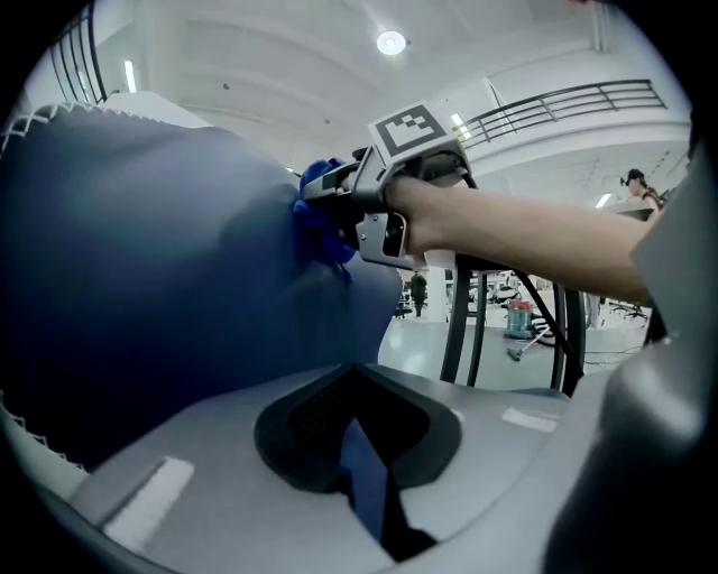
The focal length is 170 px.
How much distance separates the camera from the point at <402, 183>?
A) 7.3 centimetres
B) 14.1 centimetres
B)
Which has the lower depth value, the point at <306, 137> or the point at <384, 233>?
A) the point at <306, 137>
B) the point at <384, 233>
B)
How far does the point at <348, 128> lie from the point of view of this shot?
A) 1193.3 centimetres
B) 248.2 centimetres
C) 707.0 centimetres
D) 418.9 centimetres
D)
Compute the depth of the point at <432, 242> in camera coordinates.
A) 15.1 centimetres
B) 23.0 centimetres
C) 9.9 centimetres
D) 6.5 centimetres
A)
